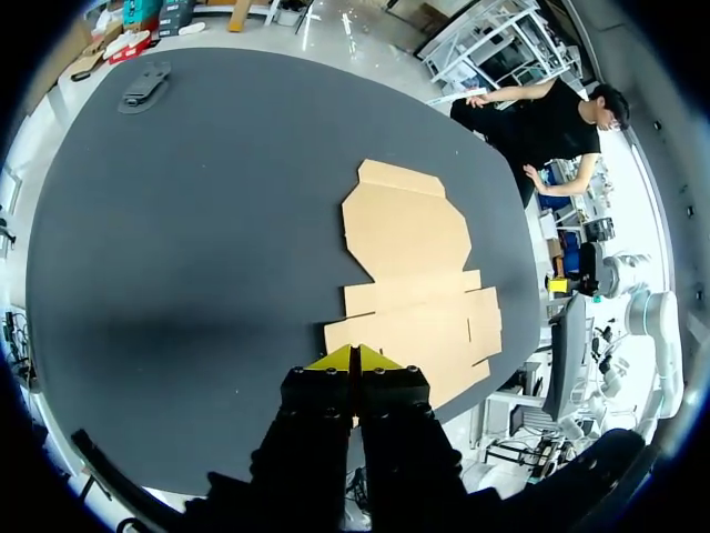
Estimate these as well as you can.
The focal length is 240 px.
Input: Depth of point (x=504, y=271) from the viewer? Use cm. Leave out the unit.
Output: 47.7
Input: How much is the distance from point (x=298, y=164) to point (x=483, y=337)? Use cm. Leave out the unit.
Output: 42.7
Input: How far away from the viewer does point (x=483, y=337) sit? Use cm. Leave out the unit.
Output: 38.5
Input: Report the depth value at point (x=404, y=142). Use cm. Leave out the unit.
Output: 38.6
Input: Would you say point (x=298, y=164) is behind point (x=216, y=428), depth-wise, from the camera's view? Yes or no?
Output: yes
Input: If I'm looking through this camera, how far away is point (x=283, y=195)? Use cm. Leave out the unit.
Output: 25.9
